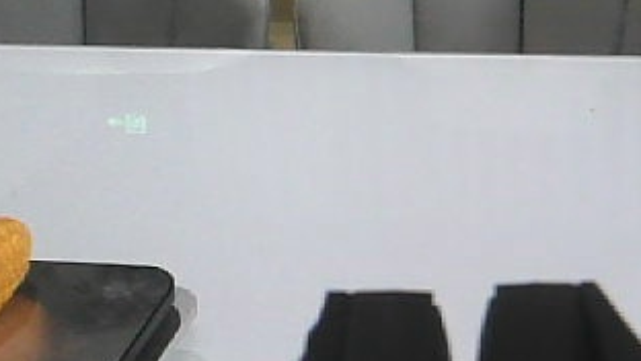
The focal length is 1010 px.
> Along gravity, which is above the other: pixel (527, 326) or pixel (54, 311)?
Pixel (527, 326)
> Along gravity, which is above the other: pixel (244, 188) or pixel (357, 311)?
Pixel (357, 311)
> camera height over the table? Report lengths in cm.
27.2 centimetres
